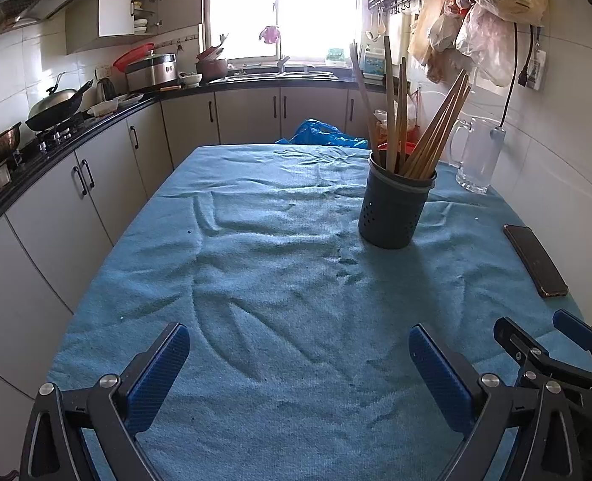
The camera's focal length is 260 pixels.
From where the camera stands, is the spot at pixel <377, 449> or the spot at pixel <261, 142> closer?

Comparing the spot at pixel <377, 449> and the spot at pixel <261, 142>, the smaller distance from the camera belongs to the spot at pixel <377, 449>.

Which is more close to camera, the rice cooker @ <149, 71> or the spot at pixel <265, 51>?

Comparing the rice cooker @ <149, 71> with the spot at pixel <265, 51>, the nearer to the camera is the rice cooker @ <149, 71>.

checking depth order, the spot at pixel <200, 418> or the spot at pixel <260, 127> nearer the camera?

Depth-wise, of the spot at pixel <200, 418> and the spot at pixel <260, 127>, the nearer is the spot at pixel <200, 418>.

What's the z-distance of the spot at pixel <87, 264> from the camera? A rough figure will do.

From the viewpoint of this photo, the spot at pixel <87, 264> is 80 cm away.

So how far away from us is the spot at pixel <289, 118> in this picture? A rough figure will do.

Judging by eye, the spot at pixel <289, 118> is 134 cm from the camera.

